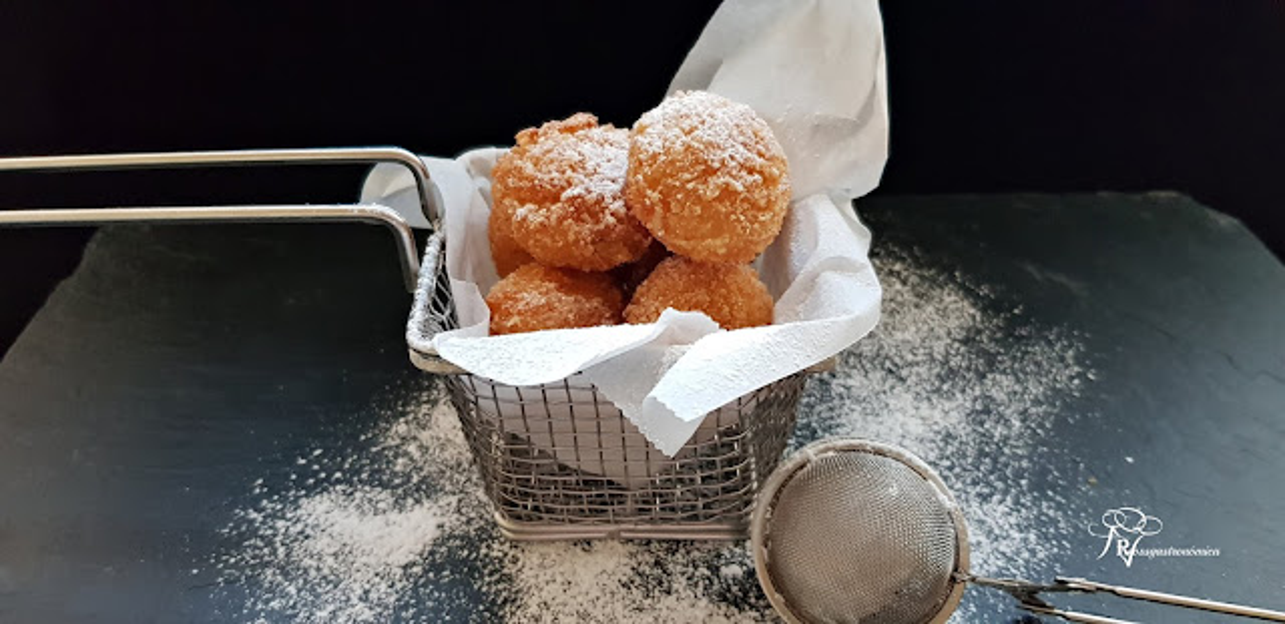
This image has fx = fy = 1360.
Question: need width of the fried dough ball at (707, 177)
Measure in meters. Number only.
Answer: 0.039

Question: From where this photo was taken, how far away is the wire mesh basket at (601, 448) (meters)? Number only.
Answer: 0.338

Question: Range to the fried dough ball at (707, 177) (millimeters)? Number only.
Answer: 332

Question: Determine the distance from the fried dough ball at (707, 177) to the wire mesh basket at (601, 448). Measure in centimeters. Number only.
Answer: 7.2

